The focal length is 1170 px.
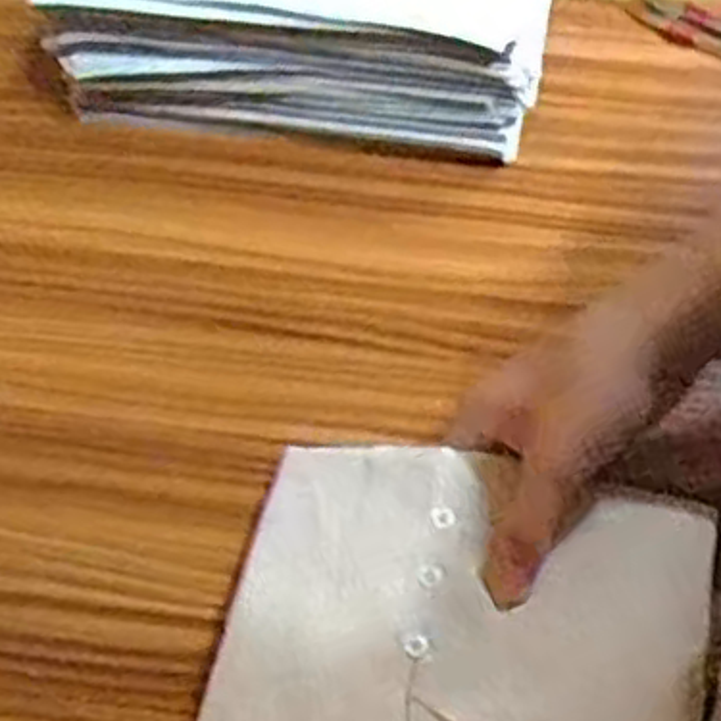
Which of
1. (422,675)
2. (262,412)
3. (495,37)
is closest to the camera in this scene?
(422,675)

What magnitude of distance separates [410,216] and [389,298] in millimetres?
55

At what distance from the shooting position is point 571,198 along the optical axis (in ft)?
2.114

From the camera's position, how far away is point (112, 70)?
0.671m

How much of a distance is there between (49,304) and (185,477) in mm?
131

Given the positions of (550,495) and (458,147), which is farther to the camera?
(458,147)

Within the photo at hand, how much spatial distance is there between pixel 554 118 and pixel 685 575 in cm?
29.3

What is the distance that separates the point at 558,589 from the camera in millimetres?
487

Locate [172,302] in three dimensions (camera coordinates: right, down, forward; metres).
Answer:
(-0.097, -0.029, 0.642)

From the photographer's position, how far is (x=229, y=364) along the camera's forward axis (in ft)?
2.029

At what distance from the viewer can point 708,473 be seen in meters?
0.550

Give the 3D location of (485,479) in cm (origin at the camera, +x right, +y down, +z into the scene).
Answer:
(5.5, 5.2, 51.0)

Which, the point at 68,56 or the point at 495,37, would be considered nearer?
the point at 68,56

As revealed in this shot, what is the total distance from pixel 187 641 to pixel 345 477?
10.3 cm

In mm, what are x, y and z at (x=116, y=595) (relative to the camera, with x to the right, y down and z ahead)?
(-113, 111, 563)

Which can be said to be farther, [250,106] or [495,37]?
[495,37]

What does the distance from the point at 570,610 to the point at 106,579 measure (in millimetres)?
223

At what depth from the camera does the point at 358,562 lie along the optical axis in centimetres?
51.0

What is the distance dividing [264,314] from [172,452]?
0.090 meters

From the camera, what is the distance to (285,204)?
2.192 feet

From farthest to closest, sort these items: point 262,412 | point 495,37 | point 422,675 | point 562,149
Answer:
point 495,37 → point 562,149 → point 262,412 → point 422,675

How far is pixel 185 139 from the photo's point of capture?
69.8 centimetres

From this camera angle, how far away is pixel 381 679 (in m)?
0.479
